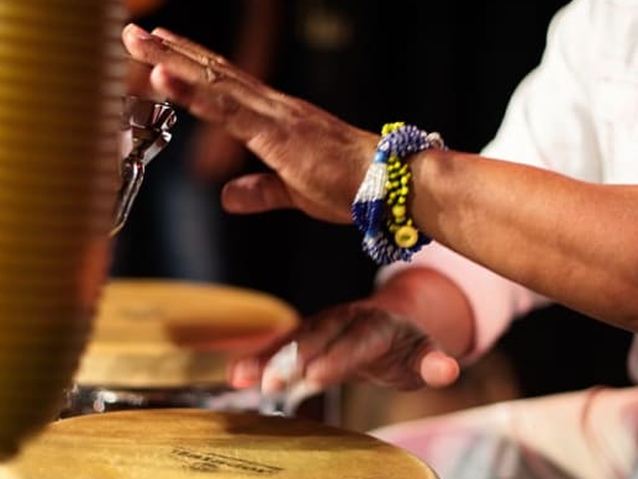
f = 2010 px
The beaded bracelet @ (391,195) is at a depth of 1.21 metres.
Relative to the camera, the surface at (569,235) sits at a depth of 1.21 metres.
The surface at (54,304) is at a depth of 0.98 metres.
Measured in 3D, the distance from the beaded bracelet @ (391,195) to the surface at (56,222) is 0.30 metres.
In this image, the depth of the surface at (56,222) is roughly 0.97 metres.
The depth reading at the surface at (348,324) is 1.37 metres.
